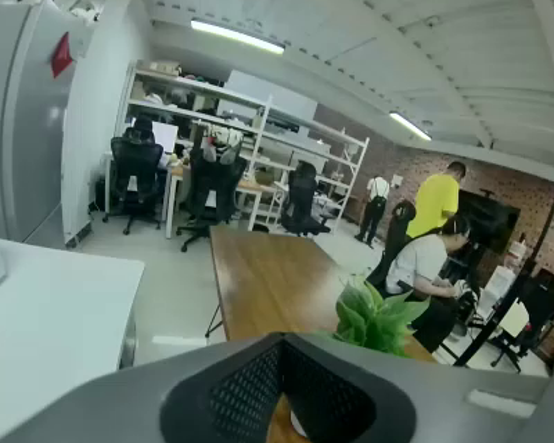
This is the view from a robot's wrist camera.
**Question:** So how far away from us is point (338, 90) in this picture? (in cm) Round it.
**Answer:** 372

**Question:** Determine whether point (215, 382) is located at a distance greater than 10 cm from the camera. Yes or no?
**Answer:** No.

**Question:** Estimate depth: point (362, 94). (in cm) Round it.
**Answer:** 356

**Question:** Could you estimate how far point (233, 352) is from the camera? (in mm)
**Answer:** 81

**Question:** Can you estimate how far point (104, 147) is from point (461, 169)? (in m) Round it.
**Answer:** 4.09

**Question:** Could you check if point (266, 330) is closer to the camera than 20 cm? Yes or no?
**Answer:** No.

